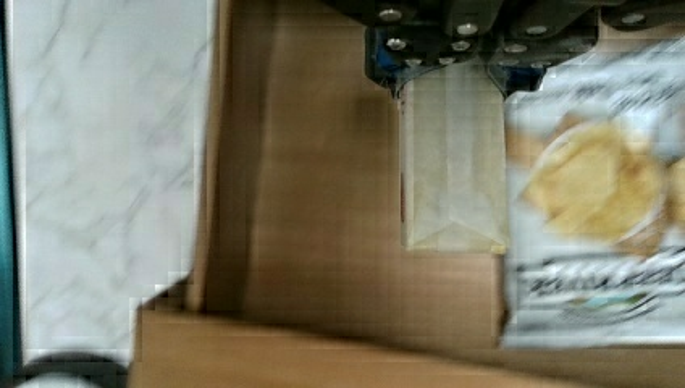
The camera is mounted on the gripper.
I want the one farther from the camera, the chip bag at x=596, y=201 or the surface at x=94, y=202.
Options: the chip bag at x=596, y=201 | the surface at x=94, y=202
the surface at x=94, y=202
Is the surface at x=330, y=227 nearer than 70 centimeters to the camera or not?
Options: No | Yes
Yes
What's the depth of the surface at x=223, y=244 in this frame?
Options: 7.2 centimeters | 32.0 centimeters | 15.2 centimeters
32.0 centimeters
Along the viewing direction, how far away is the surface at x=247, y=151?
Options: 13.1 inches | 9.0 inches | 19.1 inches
13.1 inches
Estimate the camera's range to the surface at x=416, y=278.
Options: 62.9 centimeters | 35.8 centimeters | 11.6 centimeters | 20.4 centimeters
35.8 centimeters
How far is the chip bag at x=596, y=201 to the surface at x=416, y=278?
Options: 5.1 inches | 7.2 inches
5.1 inches
